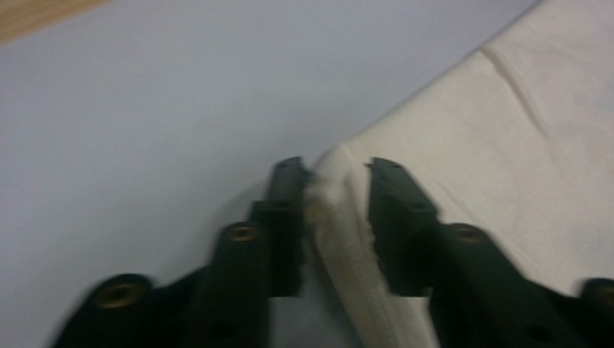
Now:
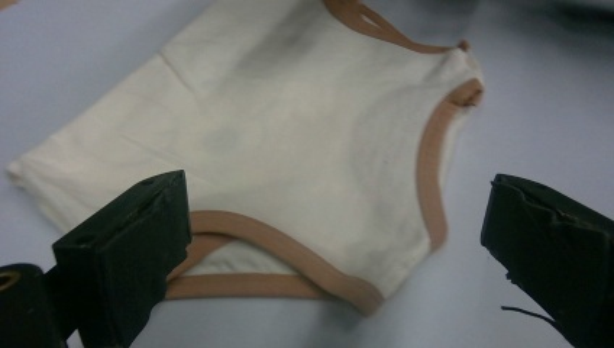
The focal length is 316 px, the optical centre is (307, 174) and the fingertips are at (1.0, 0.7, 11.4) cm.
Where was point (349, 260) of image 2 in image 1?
out of view
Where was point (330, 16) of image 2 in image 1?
out of view
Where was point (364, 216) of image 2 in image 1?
out of view
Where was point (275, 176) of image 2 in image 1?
out of view
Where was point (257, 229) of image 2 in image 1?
out of view
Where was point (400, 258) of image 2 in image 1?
out of view
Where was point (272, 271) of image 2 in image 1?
out of view
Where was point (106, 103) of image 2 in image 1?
[412, 116]
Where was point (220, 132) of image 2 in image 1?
[595, 231]
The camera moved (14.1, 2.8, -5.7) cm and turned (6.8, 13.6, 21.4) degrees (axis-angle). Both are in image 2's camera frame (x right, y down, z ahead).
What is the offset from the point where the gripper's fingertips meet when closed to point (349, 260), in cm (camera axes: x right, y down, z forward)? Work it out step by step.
Same point in image 1: out of view, so can't triangulate
Estimated depth ≈ 15.9 cm
Right of the camera = (x − centre x) × depth ÷ focal length = (349 − 307) × 15.9 ÷ 316 = 2.1 cm
Down from the camera = (y − centre y) × depth ÷ focal length = (260 − 174) × 15.9 ÷ 316 = 4.3 cm
From the fingertips = (right, down, depth) − fingertips = (2.1, 4.3, 15.9) − (1.0, 0.7, 11.4) = (1.1, 3.6, 4.5) cm
Is that point where the fingertips would close? no
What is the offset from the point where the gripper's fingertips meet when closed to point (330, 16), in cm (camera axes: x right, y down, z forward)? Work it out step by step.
Same point in image 1: out of view, so can't triangulate
Estimated depth ≈ 27.7 cm
Right of the camera = (x − centre x) × depth ÷ focal length = (330 − 307) × 27.7 ÷ 316 = 2.0 cm
Down from the camera = (y − centre y) × depth ÷ focal length = (16 − 174) × 27.7 ÷ 316 = -13.8 cm
From the fingertips = (right, down, depth) − fingertips = (2.0, -13.8, 27.7) − (1.0, 0.7, 11.4) = (1.0, -14.5, 16.3) cm
Is that point where the fingertips would close? no
